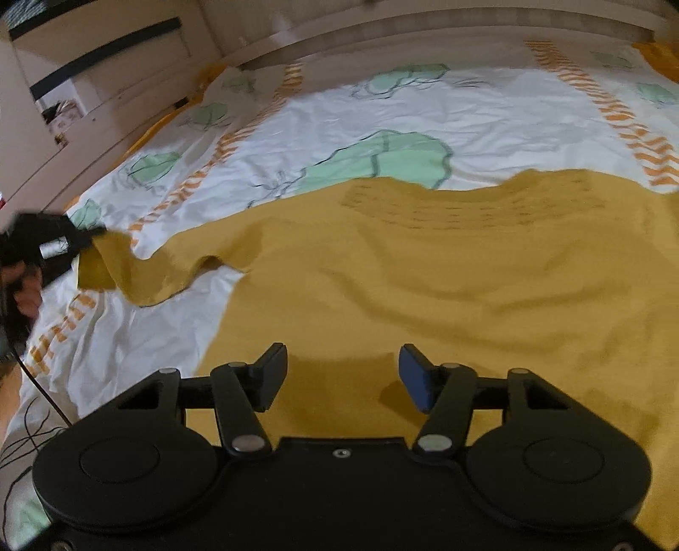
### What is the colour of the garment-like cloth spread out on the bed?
Mustard yellow

### distance camera the white cover at 322,127
In centimeters, please.
58.5

### Depth reading at the point at 477,214, in centimeters?
26.8

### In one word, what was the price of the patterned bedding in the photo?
Unknown

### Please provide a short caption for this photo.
Robotic grippers handling clothing on a bed

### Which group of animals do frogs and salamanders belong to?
Frogs and salamanders belong to the amphibians.

### With the point at 193,193 as zero, what's the depth of the point at 208,56, in centimeters?
49.6

